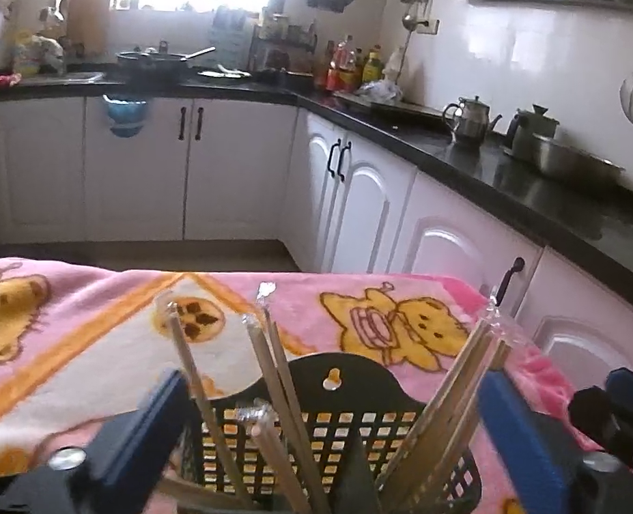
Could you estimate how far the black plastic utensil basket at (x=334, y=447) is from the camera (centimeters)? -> 27.5 cm.
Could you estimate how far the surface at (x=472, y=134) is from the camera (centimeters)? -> 109.5 cm.
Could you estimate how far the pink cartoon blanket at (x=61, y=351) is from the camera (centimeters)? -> 39.6 cm.
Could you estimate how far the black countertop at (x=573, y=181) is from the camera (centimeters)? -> 86.6 cm.
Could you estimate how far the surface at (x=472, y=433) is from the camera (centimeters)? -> 23.5 cm.
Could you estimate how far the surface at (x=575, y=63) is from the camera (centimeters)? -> 100.7 cm.
